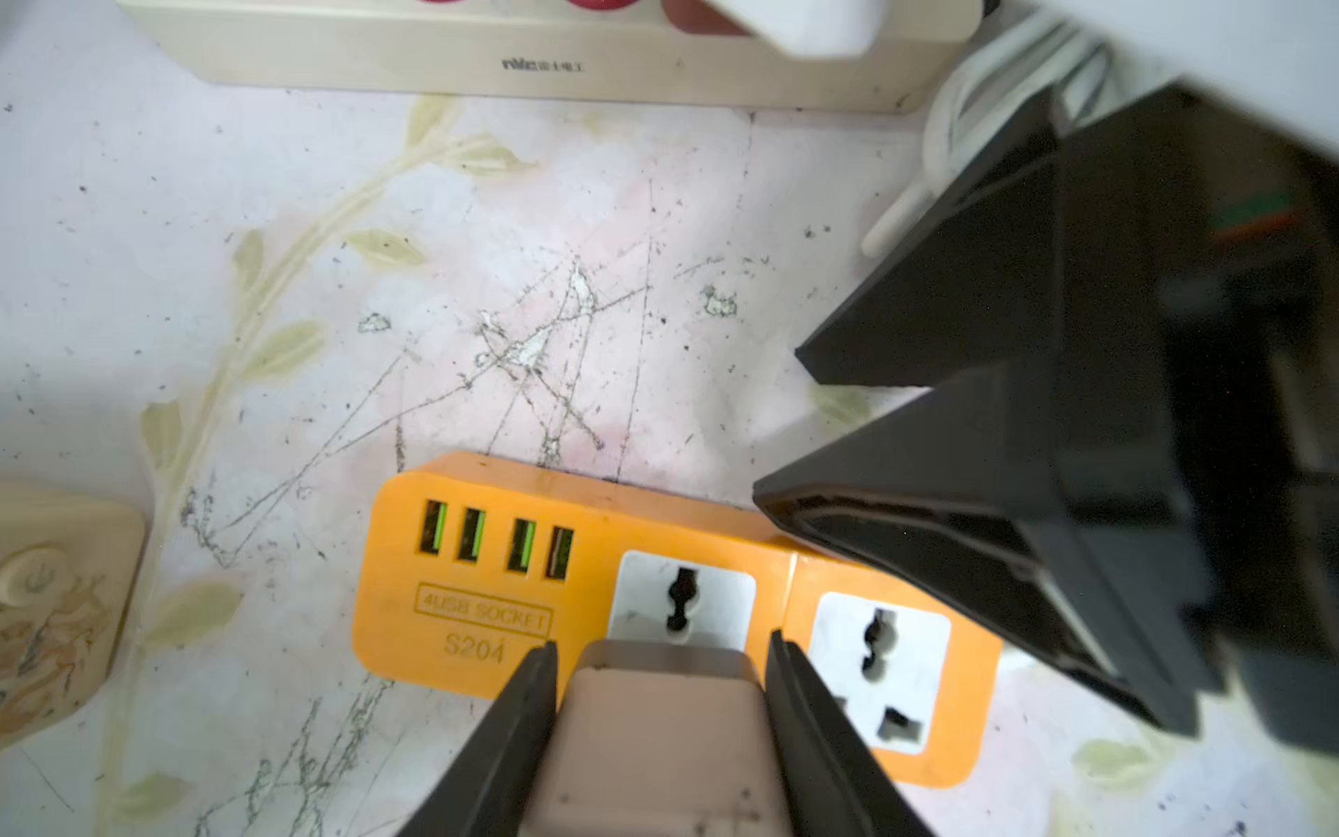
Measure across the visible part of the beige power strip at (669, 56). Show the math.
Actual size: about 23.8 cm
Edge pixels: (171, 56), (955, 56)
Size in pixels = 955 - 171 = 784 px
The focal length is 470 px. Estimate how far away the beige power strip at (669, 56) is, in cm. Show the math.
Distance = focal length * actual size / size in pixels = 470 * 23.8 / 784 = 14.3 cm
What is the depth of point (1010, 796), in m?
0.148
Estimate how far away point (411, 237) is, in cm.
15.4
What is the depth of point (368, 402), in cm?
14.9
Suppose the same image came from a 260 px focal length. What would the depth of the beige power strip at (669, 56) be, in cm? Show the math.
Distance = focal length * actual size / size in pixels = 260 * 23.8 / 784 = 7.9 cm
